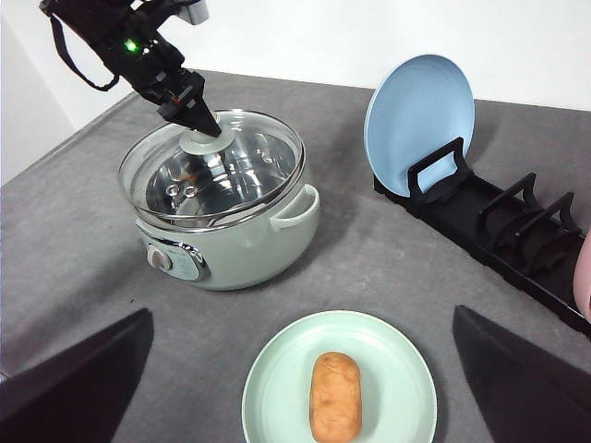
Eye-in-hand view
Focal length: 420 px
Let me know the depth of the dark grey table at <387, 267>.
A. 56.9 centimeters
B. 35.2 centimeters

A.

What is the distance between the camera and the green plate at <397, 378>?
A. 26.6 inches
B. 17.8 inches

B.

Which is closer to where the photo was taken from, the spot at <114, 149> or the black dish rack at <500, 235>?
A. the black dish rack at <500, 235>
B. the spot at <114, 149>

A.

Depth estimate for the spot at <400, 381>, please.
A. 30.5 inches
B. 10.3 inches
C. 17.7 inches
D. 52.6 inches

C.

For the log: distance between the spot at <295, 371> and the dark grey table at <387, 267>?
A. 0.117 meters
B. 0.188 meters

B.

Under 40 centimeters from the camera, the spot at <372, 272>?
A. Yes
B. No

B.

